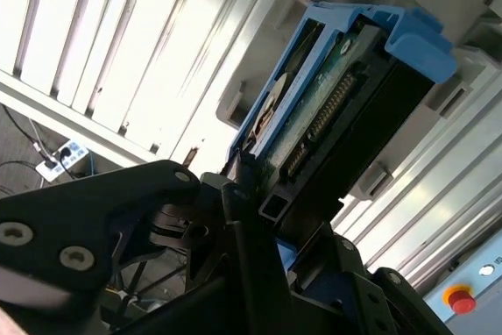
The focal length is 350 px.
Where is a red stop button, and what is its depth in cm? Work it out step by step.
Position in the image: (462, 302)
Endpoints: (455, 291), (469, 312)
Span in pixels = sqrt((469 - 455)^2 + (312 - 291)^2) = 25 px
Real span ≈ 3.1 cm
Distance from the camera = focal length * real span / span in pixels = 350 * 3.1 / 25 = 43.4 cm
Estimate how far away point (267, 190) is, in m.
0.124
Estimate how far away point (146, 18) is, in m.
0.335
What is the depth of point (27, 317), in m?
0.063
